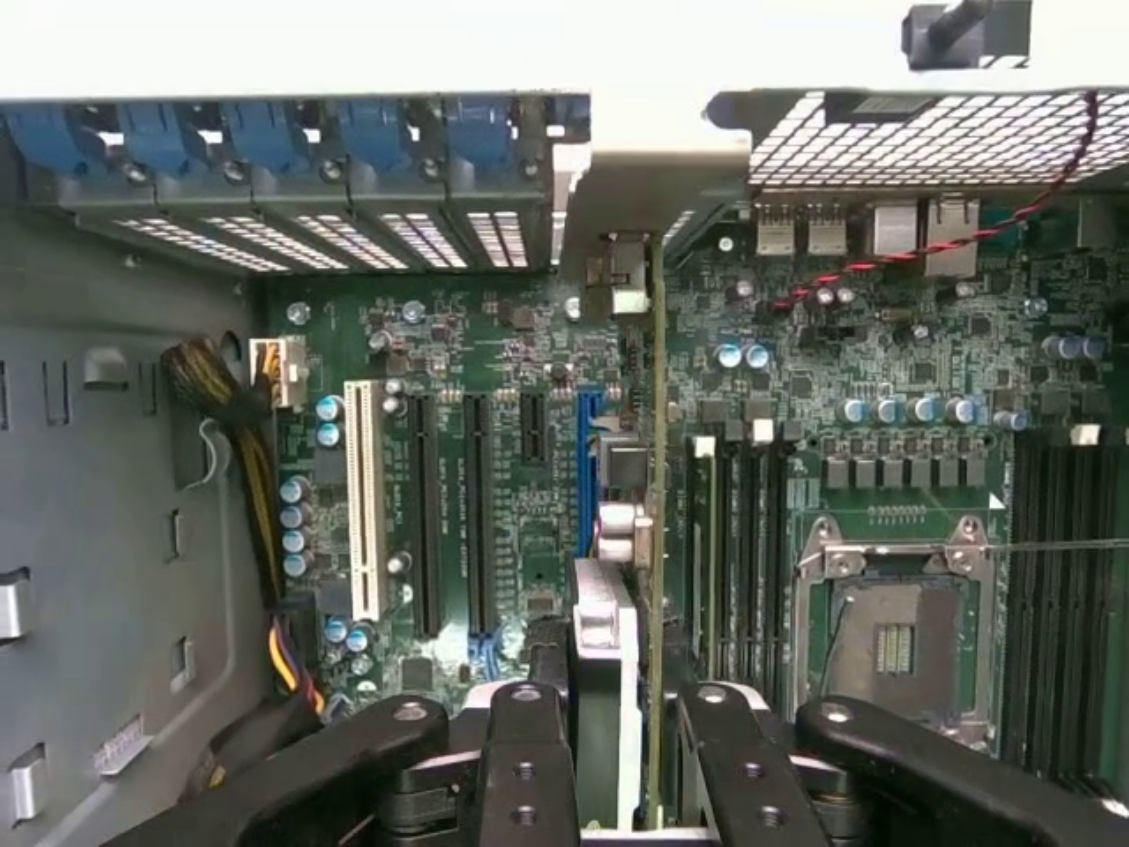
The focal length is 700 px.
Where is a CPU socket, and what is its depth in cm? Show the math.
Pixel: (891, 636)
Edges: (793, 626), (991, 631)
Apparent size = √((991 - 793)² + (631 - 626)²) = 198 px
Physical size ≈ 7.6 cm
Distance from the camera = focal length × physical size / apparent size = 700 × 7.6 / 198 = 26.9 cm
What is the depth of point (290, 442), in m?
0.252
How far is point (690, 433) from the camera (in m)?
0.254
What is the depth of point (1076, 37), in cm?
10.2
